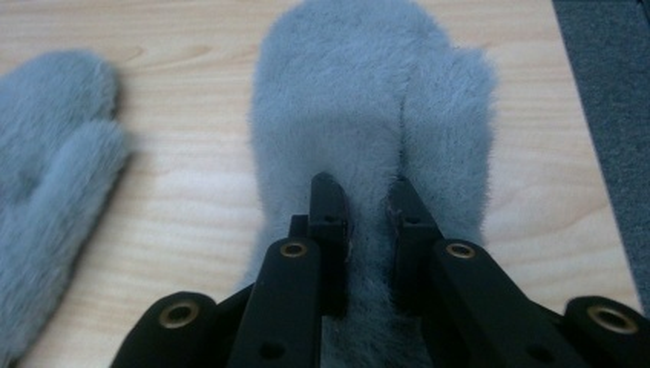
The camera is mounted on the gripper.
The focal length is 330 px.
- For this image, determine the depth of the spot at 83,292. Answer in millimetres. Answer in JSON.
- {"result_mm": 164}
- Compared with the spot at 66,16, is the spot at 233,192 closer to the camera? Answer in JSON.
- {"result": true}
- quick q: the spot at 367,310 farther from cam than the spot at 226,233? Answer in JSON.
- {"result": false}
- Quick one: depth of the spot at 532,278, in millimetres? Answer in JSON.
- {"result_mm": 147}
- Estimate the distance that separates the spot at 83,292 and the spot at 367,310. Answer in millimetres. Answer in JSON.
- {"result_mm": 157}
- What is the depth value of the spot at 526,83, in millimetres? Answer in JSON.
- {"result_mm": 191}
